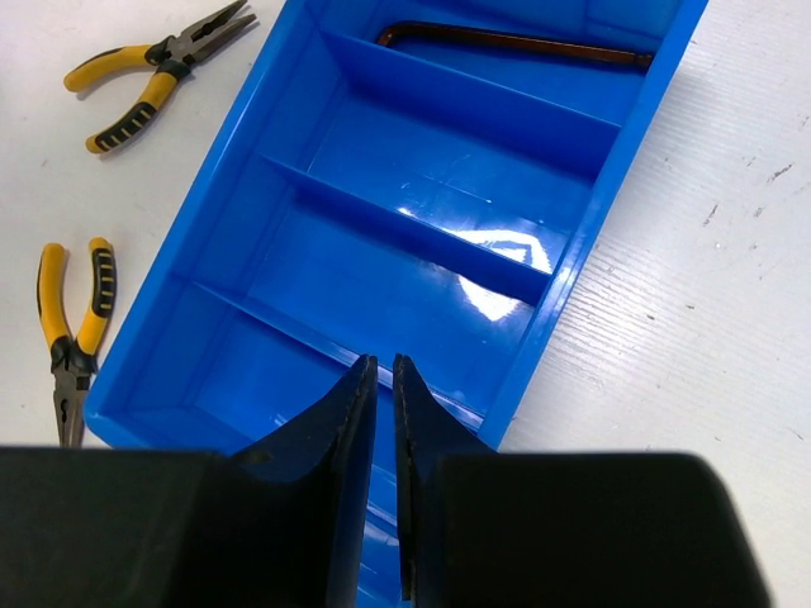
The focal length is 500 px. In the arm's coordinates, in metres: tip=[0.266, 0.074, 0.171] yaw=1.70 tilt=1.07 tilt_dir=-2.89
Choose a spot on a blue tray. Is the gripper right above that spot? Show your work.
Blue tray: pixel (368, 298)
Spot straight below the gripper: (384, 366)
Error right in the image: about -0.052 m
Error up in the image: about 0.052 m
Image right, in the arm's axes = (cos(yaw), sin(yaw)) = (cos(1.70), sin(1.70)) = (-0.129, 0.992)
Image up, in the arm's axes = (-sin(yaw), cos(yaw)) = (-0.992, -0.129)
Move = error right * image right + error up * image up = -0.052 * (-0.129, 0.992) + 0.052 * (-0.992, -0.129) = (-0.045, -0.058) m
Goal = tip + move = (0.266, 0.074) + (-0.045, -0.058) = (0.221, 0.016) m
Length of the move = sqrt((-0.045)^2 + (-0.058)^2) = 0.073 m
Lined up (within 0.02 m)? 0.073 >= 0.02, so no
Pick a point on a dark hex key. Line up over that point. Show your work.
Dark hex key: pixel (520, 43)
Spot straight below the gripper: (384, 366)
Error right in the image: about 0.048 m
Error up in the image: about 0.213 m
Image right, in the arm's axes = (cos(yaw), sin(yaw)) = (cos(1.70), sin(1.70)) = (-0.129, 0.992)
Image up, in the arm's axes = (-sin(yaw), cos(yaw)) = (-0.992, -0.129)
Move = error right * image right + error up * image up = 0.048 * (-0.129, 0.992) + 0.213 * (-0.992, -0.129) = (-0.217, 0.020) m
Goal = tip + move = (0.266, 0.074) + (-0.217, 0.020) = (0.049, 0.094) m
Length of the move = sqrt((-0.217)^2 + 0.020^2) = 0.218 m
Lined up before the move (within 0.02 m)? 0.218 >= 0.02, so no
